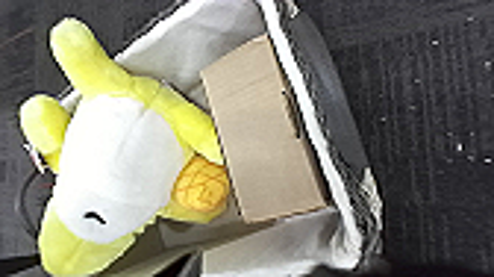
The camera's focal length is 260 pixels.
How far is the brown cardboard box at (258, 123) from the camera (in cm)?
24.9
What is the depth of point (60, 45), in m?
0.264
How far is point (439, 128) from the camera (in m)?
0.303
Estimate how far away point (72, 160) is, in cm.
29.8
